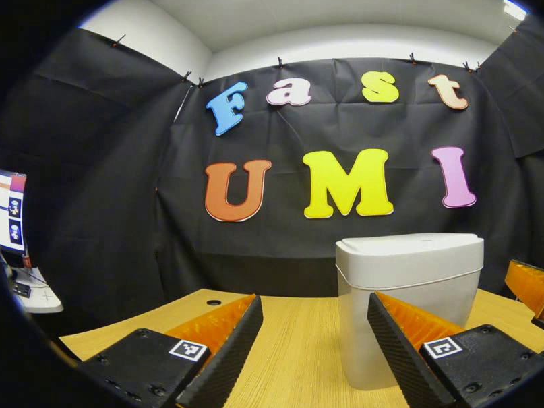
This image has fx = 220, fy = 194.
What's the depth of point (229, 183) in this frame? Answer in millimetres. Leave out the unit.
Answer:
881
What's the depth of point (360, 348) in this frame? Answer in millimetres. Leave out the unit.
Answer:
184
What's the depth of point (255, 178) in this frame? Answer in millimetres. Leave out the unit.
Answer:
855
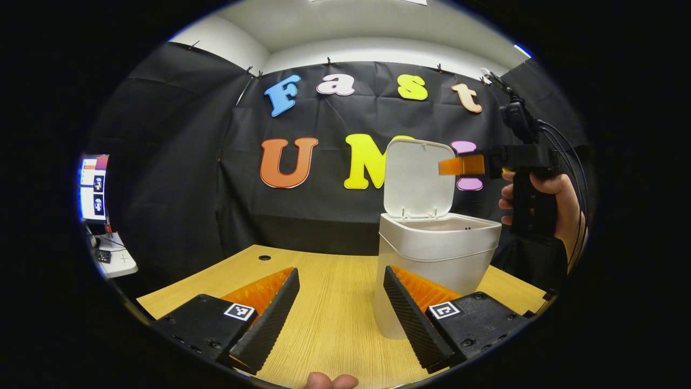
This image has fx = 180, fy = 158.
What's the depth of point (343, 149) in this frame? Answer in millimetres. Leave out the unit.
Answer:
765
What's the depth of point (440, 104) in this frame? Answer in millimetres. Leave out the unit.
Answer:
734
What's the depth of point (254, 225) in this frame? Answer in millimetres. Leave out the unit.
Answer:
742
